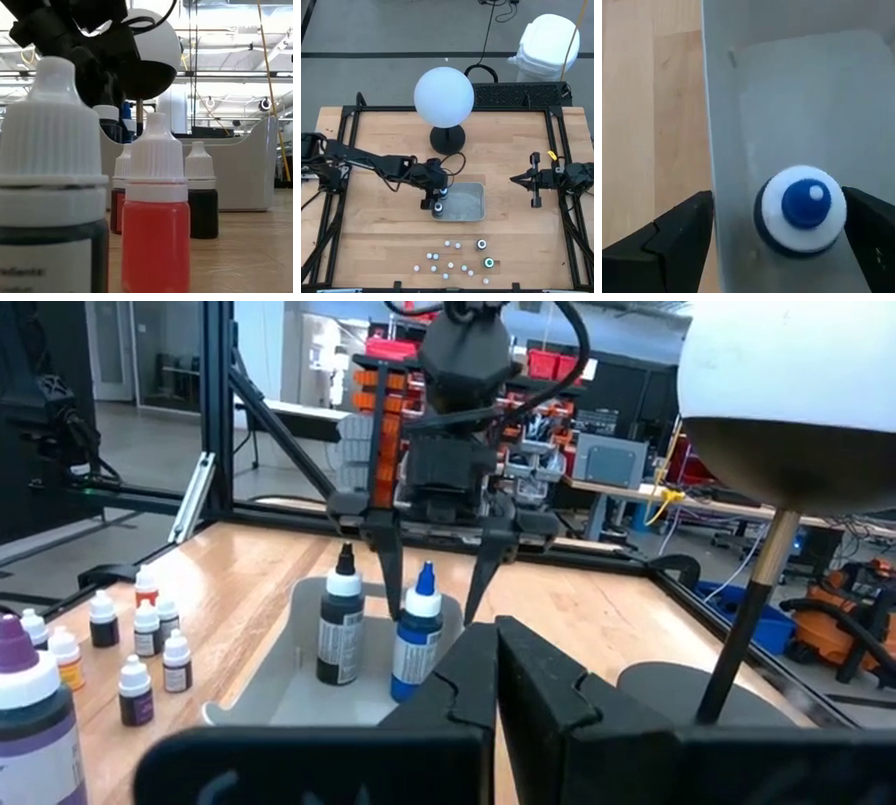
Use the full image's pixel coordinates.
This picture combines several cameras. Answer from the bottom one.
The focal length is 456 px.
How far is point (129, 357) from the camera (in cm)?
449.7
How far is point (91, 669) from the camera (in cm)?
35.2
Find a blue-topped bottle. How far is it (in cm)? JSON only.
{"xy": [419, 635], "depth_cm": 34.5}
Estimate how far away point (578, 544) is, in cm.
85.7
